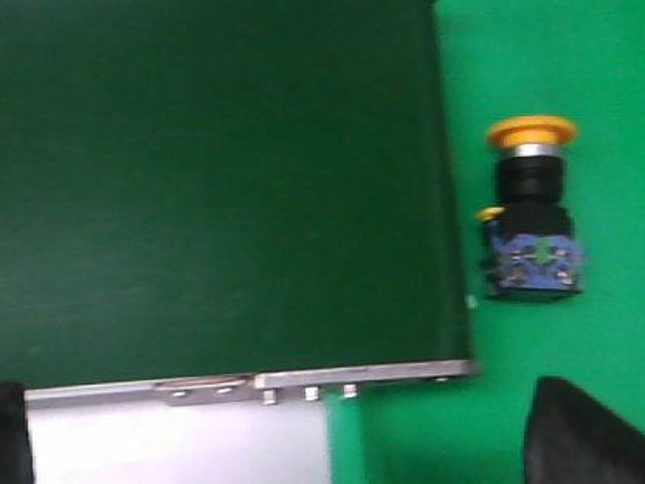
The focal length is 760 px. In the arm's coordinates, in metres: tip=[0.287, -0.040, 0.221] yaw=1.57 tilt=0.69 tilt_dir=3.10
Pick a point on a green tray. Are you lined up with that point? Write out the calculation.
Green tray: at (611, 3)
Going straight down, the gripper lands at: (284, 475)
Gap right in the picture ≈ 0.172 m
Gap up in the picture ≈ 0.226 m
Picture right, in the arm's axes = (cos(yaw), sin(yaw)) = (cos(1.57), sin(1.57)) = (0.001, 1.000)
Picture up, in the arm's axes = (-sin(yaw), cos(yaw)) = (-1.000, 0.001)
Move = gap right × picture right + gap up × picture up = 0.172 × (0.001, 1.000) + 0.226 × (-1.000, 0.001) = (-0.226, 0.172) m
Goal = tip + move = (0.287, -0.040) + (-0.226, 0.172) = (0.061, 0.132) m
Length of the move = √((-0.226)² + 0.172²) = 0.284 m
Lined up (within 0.02 m)? 0.284 ≥ 0.02, so no
